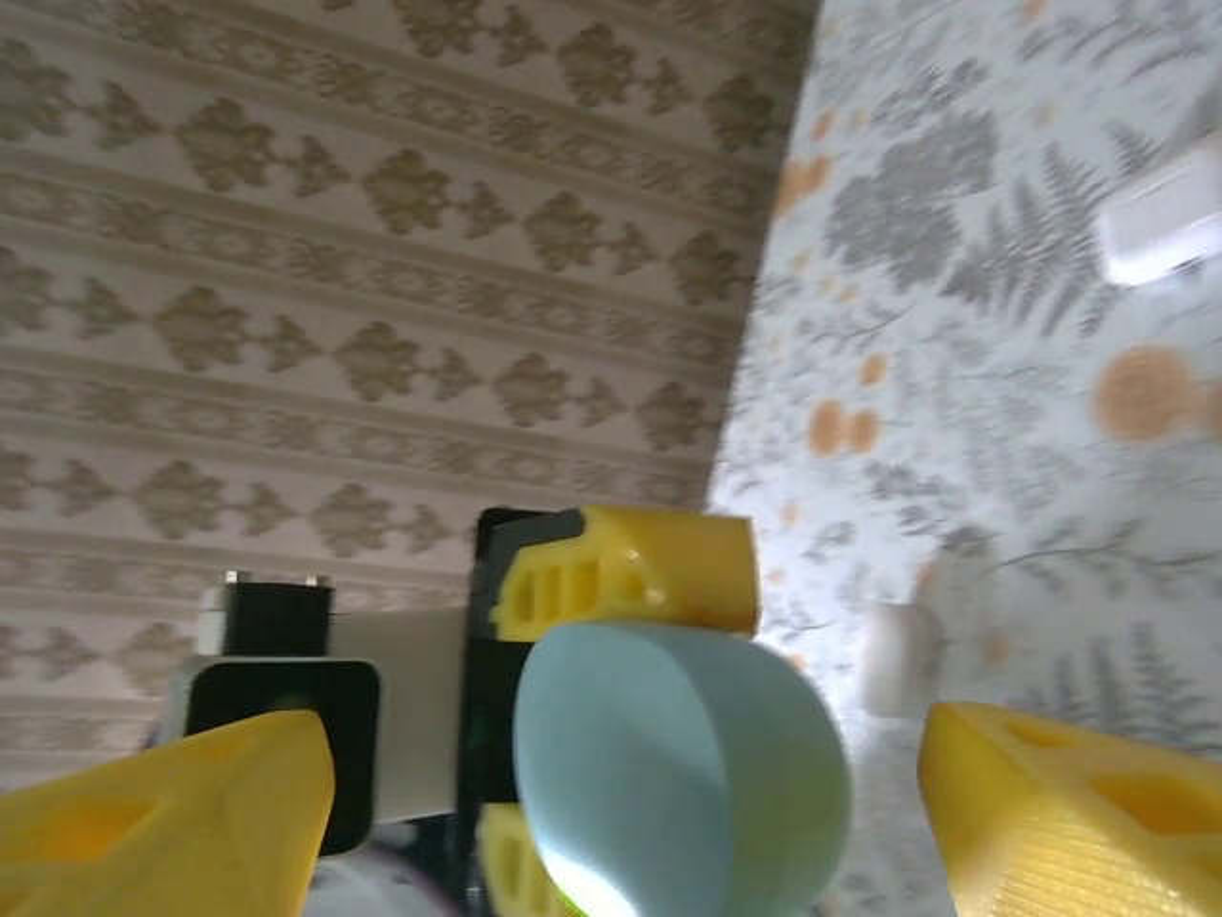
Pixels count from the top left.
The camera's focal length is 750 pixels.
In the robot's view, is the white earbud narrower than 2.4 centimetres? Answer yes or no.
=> no
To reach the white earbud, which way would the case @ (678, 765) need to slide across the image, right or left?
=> right
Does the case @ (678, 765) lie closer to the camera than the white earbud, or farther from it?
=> closer
